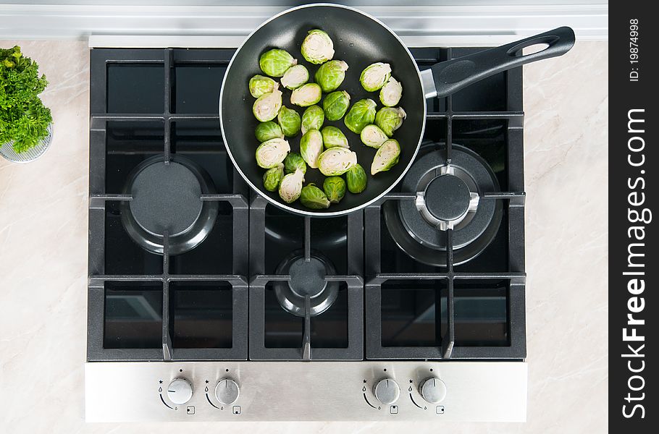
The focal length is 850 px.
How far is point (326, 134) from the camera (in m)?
1.08
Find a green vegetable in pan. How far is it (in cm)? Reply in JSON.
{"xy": [311, 147], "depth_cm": 107.6}
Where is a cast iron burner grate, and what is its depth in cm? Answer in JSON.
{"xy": [290, 258], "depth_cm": 111.3}
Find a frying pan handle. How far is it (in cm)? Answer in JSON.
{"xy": [497, 60], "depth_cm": 104.8}
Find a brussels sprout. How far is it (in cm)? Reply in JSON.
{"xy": [336, 161], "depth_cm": 106.8}
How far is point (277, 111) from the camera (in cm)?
109.1
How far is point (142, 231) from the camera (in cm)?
110.5
